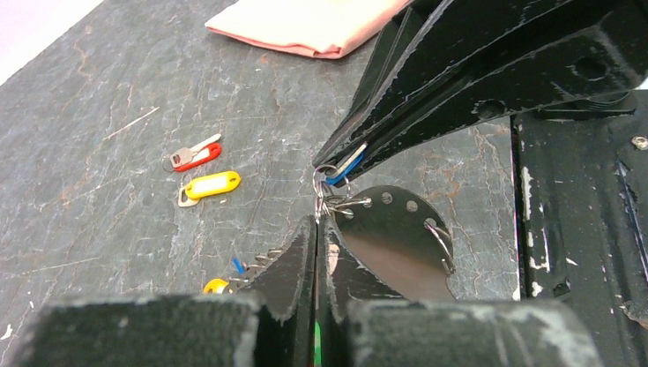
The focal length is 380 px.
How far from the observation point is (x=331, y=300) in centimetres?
7.4

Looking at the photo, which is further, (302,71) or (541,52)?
(302,71)

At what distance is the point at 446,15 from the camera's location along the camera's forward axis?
0.111m

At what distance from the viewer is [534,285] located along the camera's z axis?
0.225m

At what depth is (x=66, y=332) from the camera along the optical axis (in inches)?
1.25

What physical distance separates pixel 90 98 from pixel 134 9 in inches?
10.34

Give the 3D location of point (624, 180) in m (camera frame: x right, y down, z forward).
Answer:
(0.201, -0.002, 0.252)

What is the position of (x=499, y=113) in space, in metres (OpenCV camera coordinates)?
(0.059, -0.024, 0.127)

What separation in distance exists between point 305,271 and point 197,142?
0.317 m

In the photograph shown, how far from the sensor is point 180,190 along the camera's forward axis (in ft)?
1.105

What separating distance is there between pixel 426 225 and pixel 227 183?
21.9cm

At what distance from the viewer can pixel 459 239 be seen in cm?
25.4

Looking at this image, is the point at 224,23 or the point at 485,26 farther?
the point at 224,23

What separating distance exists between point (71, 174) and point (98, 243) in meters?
0.115

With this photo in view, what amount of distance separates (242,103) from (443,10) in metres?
0.321

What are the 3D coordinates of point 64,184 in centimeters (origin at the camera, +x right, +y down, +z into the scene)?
(-26.2, 0.1, 38.1)

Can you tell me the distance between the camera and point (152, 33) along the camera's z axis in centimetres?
56.9

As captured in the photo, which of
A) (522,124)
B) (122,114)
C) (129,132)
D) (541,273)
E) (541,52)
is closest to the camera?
(541,52)

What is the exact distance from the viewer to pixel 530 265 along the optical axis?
233 mm

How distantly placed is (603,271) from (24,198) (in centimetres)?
49.6

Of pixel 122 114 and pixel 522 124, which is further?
pixel 122 114

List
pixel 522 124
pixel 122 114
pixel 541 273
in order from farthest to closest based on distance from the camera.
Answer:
pixel 122 114, pixel 522 124, pixel 541 273

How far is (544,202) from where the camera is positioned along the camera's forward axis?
25.7 cm
